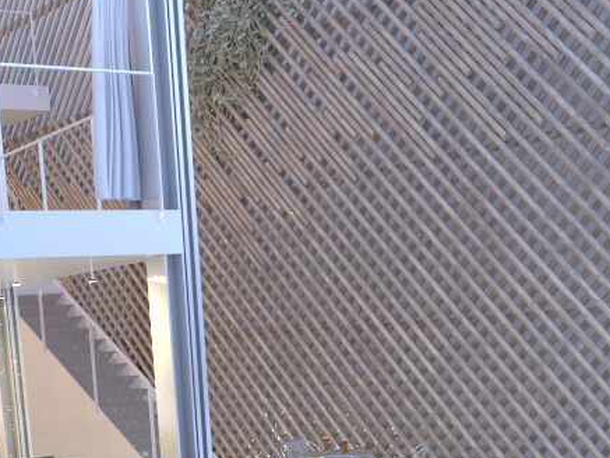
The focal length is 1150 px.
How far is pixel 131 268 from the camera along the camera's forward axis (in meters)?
7.91

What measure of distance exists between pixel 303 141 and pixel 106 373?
2174mm

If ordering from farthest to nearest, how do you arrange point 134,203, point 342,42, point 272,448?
point 342,42
point 272,448
point 134,203

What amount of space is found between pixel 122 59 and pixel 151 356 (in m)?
3.45

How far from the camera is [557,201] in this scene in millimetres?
5482

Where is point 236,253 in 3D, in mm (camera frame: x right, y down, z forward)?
(-407, 154, 7092)

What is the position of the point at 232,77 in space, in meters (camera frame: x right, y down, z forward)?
(-0.43, -0.82, 7.18)

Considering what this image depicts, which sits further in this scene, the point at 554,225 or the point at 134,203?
the point at 554,225

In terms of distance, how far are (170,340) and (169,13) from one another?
1210 millimetres

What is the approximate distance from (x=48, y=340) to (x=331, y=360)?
7.78 ft

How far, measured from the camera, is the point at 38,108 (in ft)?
28.3

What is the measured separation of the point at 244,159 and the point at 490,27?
179 centimetres

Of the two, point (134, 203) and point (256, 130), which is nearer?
point (134, 203)

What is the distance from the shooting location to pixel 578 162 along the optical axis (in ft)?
22.6

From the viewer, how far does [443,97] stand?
6.01 m

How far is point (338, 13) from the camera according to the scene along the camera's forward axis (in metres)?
6.60

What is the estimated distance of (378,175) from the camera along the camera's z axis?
6266mm

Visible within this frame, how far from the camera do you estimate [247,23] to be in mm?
6822

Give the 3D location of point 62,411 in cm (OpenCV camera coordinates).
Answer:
(-160, 116, 753)

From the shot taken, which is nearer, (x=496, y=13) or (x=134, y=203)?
(x=134, y=203)

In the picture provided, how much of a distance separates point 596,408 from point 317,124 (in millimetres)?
2253

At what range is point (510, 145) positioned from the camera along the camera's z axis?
576cm

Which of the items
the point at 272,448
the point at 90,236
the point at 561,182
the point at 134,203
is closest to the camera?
the point at 90,236
